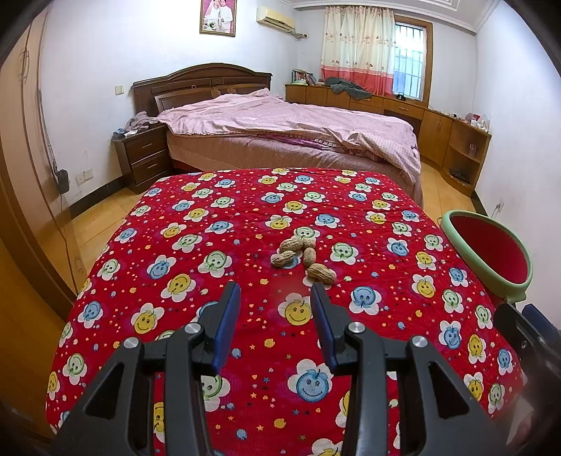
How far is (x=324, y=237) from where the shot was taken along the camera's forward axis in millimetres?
287

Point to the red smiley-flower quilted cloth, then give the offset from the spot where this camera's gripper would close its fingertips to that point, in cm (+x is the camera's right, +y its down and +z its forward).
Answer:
(245,350), offset (-2.8, 6.8, 3.6)

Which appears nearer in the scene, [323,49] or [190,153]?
[190,153]

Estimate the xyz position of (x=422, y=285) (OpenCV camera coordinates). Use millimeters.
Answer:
(178, 66, 217)

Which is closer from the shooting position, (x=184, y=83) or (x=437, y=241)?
(x=437, y=241)

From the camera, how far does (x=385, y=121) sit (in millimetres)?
1594

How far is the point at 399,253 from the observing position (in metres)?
0.262

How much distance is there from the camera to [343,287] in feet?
0.726

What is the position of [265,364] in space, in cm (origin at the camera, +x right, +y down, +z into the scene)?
(-1.1, 11.1, 15.7)

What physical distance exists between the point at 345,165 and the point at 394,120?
1.403 metres

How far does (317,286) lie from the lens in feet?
0.371

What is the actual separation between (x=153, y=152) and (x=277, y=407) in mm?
1922

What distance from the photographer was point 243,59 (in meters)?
2.187

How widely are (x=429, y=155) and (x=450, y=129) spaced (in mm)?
518

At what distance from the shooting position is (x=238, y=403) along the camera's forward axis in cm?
12.7

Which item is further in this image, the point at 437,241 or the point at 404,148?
the point at 404,148

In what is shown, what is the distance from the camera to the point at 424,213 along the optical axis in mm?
341

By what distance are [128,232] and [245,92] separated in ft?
9.068
